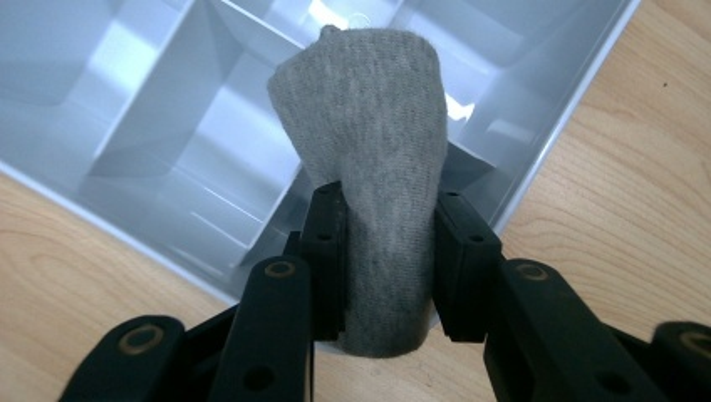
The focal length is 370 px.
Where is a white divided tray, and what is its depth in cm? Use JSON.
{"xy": [145, 138], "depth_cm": 14.5}
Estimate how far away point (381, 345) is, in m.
0.088
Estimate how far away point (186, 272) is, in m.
0.104
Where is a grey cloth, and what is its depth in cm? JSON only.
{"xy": [356, 92], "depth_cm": 8.4}
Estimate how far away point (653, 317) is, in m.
0.191
